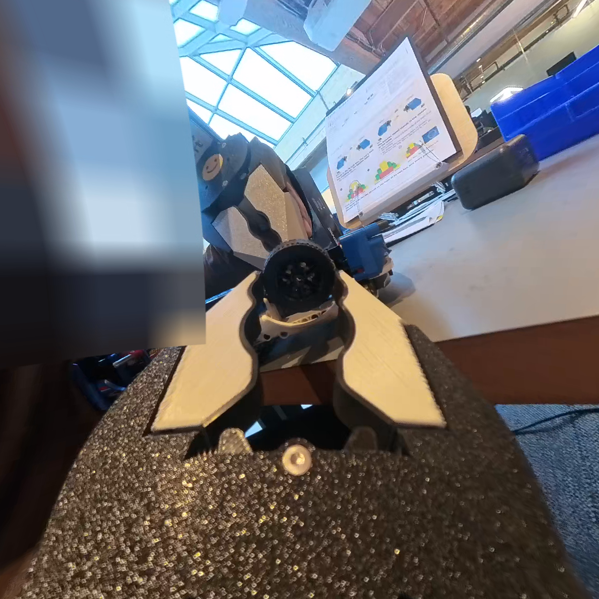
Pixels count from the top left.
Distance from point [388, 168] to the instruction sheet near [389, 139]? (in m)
roughly 0.075 m
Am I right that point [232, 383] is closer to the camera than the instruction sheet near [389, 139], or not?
Yes
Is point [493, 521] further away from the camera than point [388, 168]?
No
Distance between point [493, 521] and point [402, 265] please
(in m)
About 0.225 m apart.
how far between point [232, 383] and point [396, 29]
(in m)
roughly 6.629 m
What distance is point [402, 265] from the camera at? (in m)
I'd estimate 0.246 m.
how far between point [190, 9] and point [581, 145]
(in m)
About 5.959 m, straight-line.
